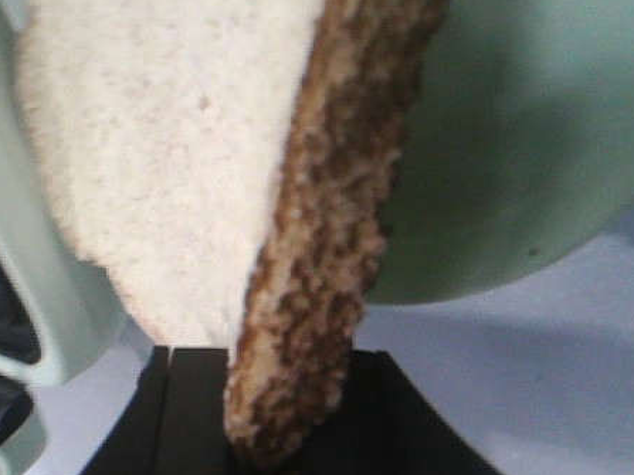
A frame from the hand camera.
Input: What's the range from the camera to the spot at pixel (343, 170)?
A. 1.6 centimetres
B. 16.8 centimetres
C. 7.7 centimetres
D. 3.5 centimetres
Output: C. 7.7 centimetres
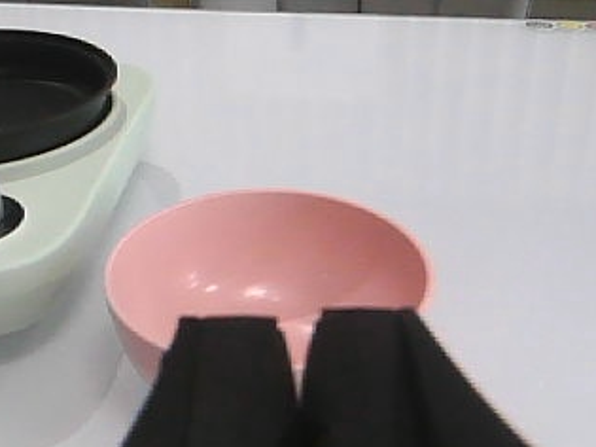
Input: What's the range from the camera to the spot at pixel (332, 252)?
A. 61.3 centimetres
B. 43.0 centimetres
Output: B. 43.0 centimetres
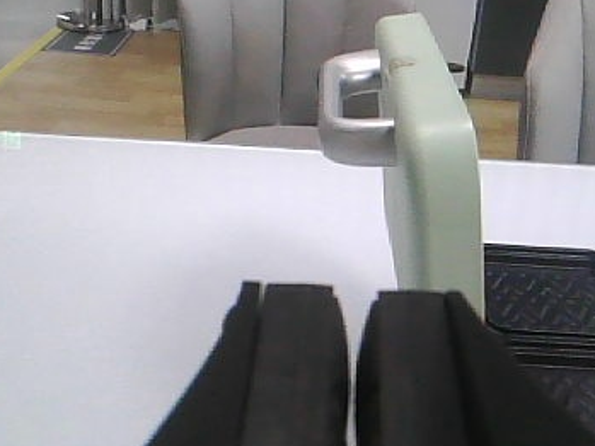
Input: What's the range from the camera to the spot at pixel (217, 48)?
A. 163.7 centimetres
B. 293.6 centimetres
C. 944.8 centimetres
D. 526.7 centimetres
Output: A. 163.7 centimetres
